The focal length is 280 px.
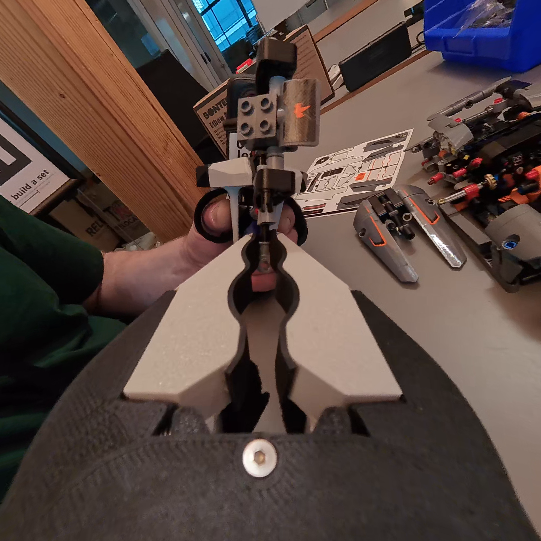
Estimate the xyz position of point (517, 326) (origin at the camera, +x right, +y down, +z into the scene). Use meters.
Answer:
(0.143, 0.032, 0.172)

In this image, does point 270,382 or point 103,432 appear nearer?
point 103,432

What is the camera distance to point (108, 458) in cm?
5.0

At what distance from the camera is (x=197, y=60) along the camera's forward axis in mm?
4209

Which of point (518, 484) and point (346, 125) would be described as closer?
point (518, 484)

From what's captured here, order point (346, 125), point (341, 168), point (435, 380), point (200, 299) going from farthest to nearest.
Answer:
point (346, 125) → point (341, 168) → point (200, 299) → point (435, 380)

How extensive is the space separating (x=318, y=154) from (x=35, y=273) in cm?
42.7

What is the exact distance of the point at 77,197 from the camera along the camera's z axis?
8.780 feet

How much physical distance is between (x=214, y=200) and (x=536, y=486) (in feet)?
0.758

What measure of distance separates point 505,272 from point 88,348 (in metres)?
0.354

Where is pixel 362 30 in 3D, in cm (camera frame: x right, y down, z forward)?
(32.3, -85.9, 99.3)

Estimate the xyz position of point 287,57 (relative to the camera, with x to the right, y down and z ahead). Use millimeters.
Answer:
(6, -92, 119)

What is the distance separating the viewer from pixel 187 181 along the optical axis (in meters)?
0.699

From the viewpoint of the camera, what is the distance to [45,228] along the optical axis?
0.333 m

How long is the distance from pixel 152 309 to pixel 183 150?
735 mm

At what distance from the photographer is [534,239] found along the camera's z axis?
0.153 metres

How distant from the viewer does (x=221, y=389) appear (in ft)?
0.229

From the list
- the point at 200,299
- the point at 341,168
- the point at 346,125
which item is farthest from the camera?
the point at 346,125

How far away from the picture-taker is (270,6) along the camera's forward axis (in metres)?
3.358

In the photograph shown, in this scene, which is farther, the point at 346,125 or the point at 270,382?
the point at 346,125

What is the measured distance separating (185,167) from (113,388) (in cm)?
72.8

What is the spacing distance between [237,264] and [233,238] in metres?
0.119

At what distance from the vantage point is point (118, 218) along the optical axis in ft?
9.484
